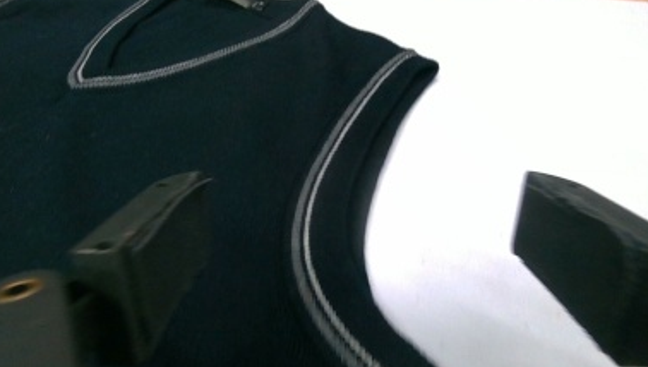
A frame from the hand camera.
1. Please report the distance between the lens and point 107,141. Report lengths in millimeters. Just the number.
199
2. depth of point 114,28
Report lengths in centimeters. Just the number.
29.0
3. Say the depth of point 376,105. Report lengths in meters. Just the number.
0.212
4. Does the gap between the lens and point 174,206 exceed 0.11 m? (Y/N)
N
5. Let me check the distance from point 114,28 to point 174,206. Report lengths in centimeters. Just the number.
27.7
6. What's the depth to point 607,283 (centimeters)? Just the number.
6.9
